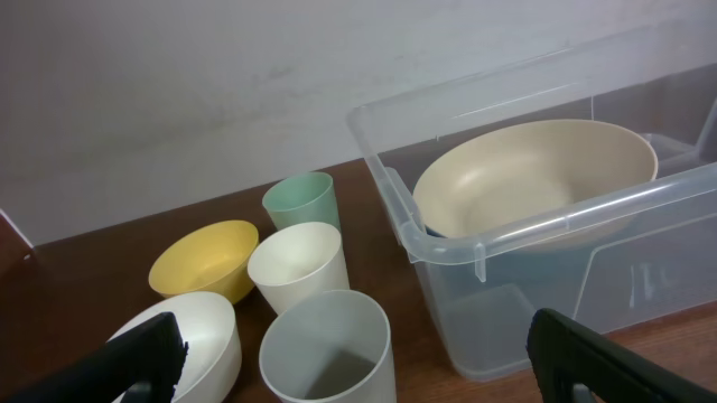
If the white bowl near column 203, row 309 were shoved to the left across the picture, would it head toward the middle or the edge?
the edge
Could the gripper sweep through the whole left half of the photo and hit the part of the white bowl near column 203, row 309?
yes
